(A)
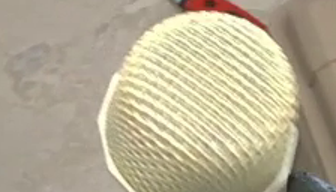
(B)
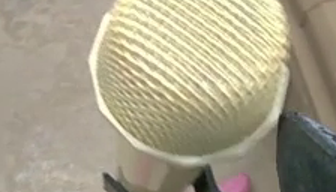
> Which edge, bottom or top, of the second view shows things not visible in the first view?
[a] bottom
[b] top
a
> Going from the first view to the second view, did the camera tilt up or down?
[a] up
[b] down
b
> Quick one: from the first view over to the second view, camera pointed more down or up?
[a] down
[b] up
a
